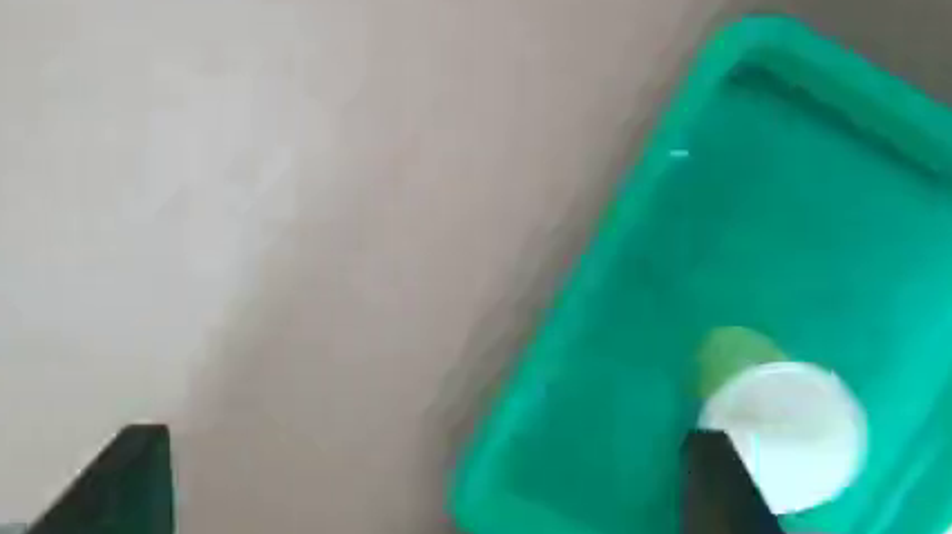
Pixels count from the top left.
Q: How far ahead along the tool axis is the green tray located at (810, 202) from the TCP? [meters] Answer in JSON.
A: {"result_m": 0.308}
Q: Figure out whether the green tray lies left or right of the hand. Answer in JSON.
A: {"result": "right"}
